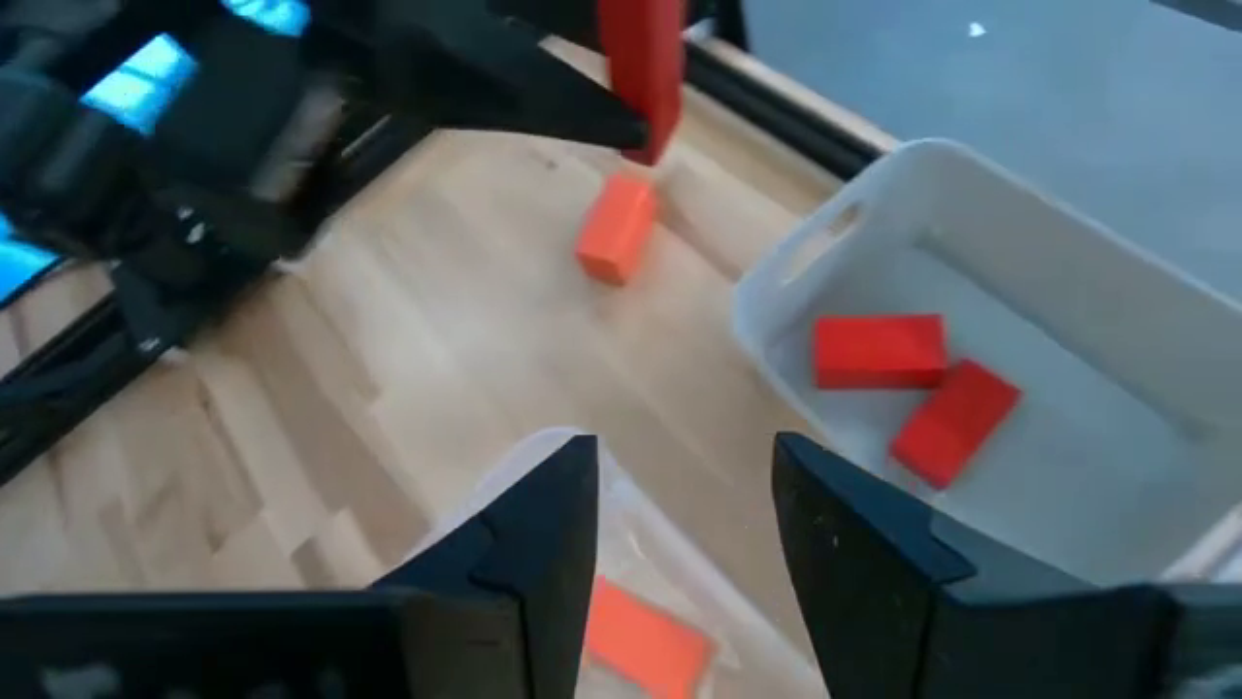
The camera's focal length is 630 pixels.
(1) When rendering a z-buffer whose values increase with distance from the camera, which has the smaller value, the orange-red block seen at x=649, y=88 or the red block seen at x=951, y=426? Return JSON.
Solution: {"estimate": "the orange-red block"}
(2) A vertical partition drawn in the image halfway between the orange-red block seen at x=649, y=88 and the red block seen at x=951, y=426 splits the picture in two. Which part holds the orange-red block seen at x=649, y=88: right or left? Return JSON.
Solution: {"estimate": "left"}
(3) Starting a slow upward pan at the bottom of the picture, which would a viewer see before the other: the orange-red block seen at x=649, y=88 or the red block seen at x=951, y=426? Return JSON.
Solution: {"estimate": "the red block"}
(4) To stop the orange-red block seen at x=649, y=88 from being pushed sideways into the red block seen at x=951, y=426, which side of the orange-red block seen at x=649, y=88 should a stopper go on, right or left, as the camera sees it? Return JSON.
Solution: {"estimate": "right"}
